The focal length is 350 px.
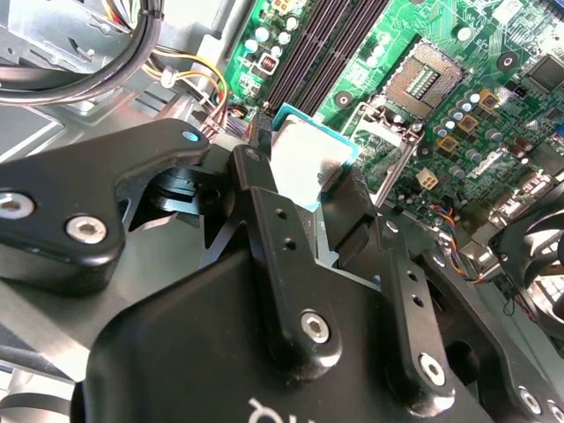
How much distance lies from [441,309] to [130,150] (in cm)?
10.9

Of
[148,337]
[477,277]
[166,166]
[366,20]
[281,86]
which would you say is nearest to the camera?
[148,337]

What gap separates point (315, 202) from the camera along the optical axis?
0.521 ft

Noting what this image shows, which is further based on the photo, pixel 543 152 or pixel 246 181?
pixel 543 152

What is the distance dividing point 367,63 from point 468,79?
70 millimetres

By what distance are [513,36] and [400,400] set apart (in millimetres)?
240

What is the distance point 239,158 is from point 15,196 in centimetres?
6.3

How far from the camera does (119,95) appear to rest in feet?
0.657

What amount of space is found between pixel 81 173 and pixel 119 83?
12.2 centimetres

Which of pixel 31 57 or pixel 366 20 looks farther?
pixel 31 57

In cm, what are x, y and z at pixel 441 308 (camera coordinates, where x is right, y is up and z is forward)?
(5.4, -3.3, 11.7)

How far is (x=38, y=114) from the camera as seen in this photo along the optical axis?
0.156 m

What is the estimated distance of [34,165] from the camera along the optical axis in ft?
0.239

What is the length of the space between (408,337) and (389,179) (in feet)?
0.649

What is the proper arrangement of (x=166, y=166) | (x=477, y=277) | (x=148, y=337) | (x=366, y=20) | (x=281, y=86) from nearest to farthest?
(x=148, y=337) < (x=166, y=166) < (x=366, y=20) < (x=281, y=86) < (x=477, y=277)

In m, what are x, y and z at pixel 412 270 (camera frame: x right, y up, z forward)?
(0.039, -0.018, 0.103)

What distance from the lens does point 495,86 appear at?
0.767 feet

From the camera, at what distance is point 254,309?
7.2 centimetres

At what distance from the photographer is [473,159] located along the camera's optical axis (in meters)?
0.258

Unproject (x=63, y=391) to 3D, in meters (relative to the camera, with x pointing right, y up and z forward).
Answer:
(-0.234, -0.195, 0.371)

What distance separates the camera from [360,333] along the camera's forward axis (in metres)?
0.080

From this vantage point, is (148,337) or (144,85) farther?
(144,85)

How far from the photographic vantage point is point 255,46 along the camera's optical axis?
0.220 m
